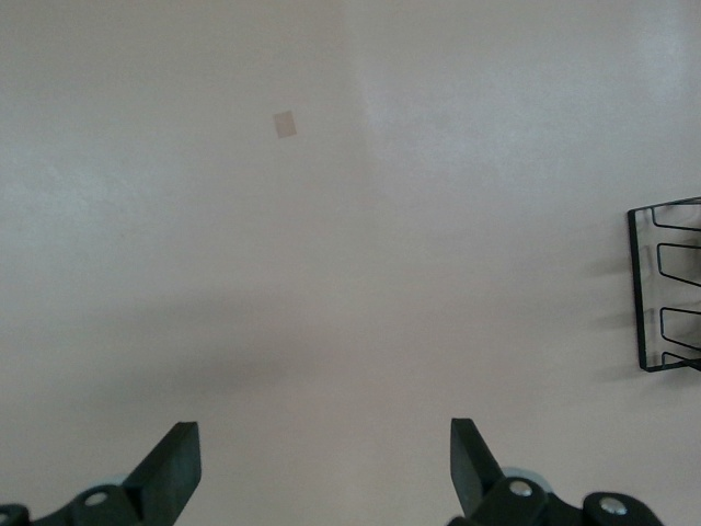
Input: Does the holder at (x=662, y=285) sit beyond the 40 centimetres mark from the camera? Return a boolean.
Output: true
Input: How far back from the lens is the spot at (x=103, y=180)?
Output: Estimated at 53.4 centimetres.
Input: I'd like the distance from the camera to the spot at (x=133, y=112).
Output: 52.3 centimetres.
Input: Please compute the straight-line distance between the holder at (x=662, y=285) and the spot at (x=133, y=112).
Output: It comes to 72.7 centimetres.
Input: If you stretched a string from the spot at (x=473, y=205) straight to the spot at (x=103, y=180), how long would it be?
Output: 47.4 centimetres
